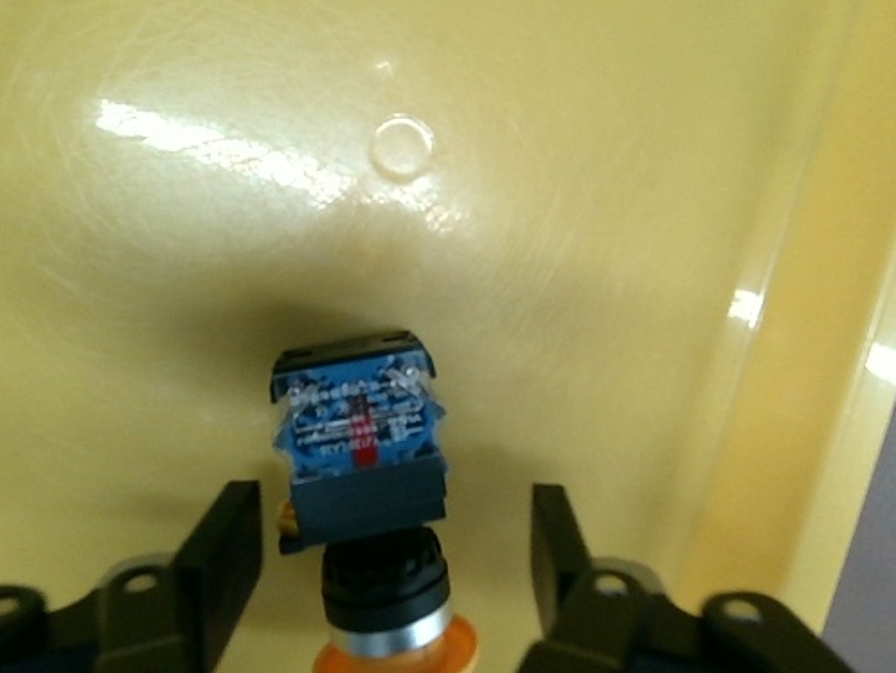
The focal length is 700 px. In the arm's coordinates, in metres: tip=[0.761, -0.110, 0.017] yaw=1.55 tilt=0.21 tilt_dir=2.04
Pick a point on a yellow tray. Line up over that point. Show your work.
Yellow tray: at (682, 65)
Going straight down, the gripper lands at: (399, 519)
Error right in the picture ≈ 0.080 m
Error up in the picture ≈ 0.113 m
Picture right, in the arm's axes = (cos(yaw), sin(yaw)) = (cos(1.55), sin(1.55)) = (0.021, 1.000)
Picture up, in the arm's axes = (-sin(yaw), cos(yaw)) = (-1.000, 0.021)
Move = error right × picture right + error up × picture up = 0.080 × (0.021, 1.000) + 0.113 × (-1.000, 0.021) = (-0.111, 0.082) m
Target = tip + move = (0.761, -0.110) + (-0.111, 0.082) = (0.650, -0.028) m
Distance to move = √((-0.111)² + 0.082²) = 0.138 m
Already lined up (within 0.02 m)? 0.138 ≥ 0.02, so no
